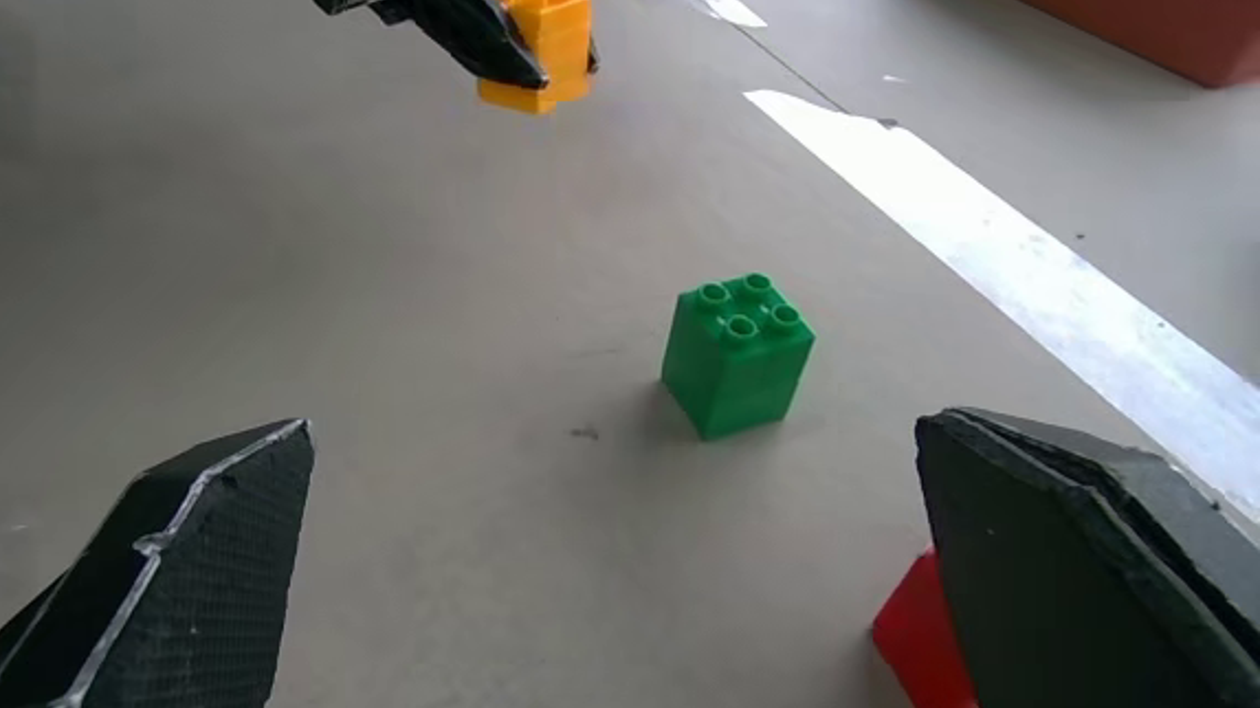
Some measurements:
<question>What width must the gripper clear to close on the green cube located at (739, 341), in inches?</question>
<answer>Somewhere near 2.0 in.</answer>
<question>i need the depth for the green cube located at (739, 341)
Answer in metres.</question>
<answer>It's 0.250 m away.</answer>
